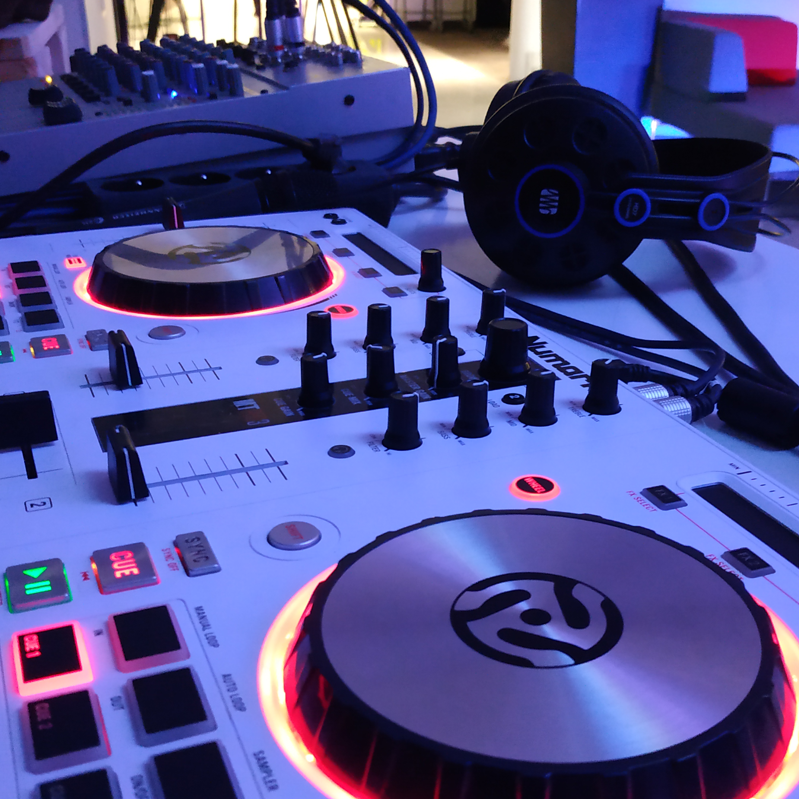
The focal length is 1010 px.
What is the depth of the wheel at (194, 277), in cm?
48.0
